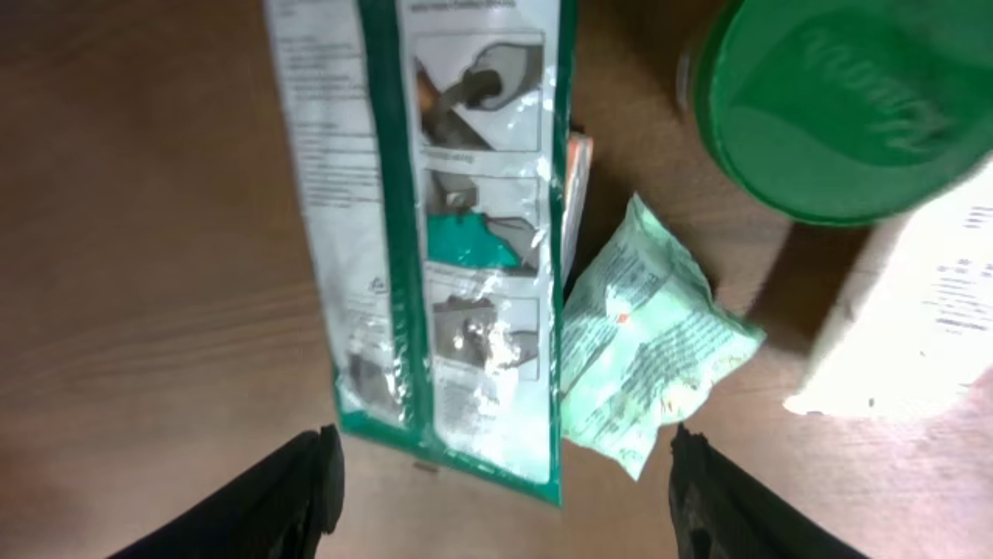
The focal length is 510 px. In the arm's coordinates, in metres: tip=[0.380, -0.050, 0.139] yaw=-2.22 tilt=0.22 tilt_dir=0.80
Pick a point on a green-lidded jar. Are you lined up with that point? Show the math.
Green-lidded jar: pixel (843, 84)
Spot straight below the gripper: (556, 260)
Error right in the picture ≈ 0.066 m
Error up in the picture ≈ 0.065 m
Picture right, in the arm's axes = (cos(yaw), sin(yaw)) = (cos(-2.22), sin(-2.22)) = (-0.605, -0.797)
Picture up, in the arm's axes = (-sin(yaw), cos(yaw)) = (0.797, -0.605)
Move = error right × picture right + error up × picture up = 0.066 × (-0.605, -0.797) + 0.065 × (0.797, -0.605) = (0.012, -0.092) m
Target = tip + move = (0.380, -0.050) + (0.012, -0.092) = (0.392, -0.142) m
Distance to move = √(0.012² + (-0.092)²) = 0.093 m
Lined up (within 0.02 m)? 0.093 ≥ 0.02, so no
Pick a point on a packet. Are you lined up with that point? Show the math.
Packet: pixel (653, 342)
Spot straight below the gripper: (556, 260)
Error right in the picture ≈ 0.042 m
Error up in the picture ≈ -0.037 m
Picture right, in the arm's axes = (cos(yaw), sin(yaw)) = (cos(-2.22), sin(-2.22)) = (-0.605, -0.797)
Picture up, in the arm's axes = (-sin(yaw), cos(yaw)) = (0.797, -0.605)
Move = error right × picture right + error up × picture up = 0.042 × (-0.605, -0.797) + (-0.037) × (0.797, -0.605) = (-0.055, -0.011) m
Target = tip + move = (0.380, -0.050) + (-0.055, -0.011) = (0.325, -0.061) m
Distance to move = √((-0.055)² + (-0.011)²) = 0.056 m
Lined up (within 0.02 m)? 0.056 ≥ 0.02, so no
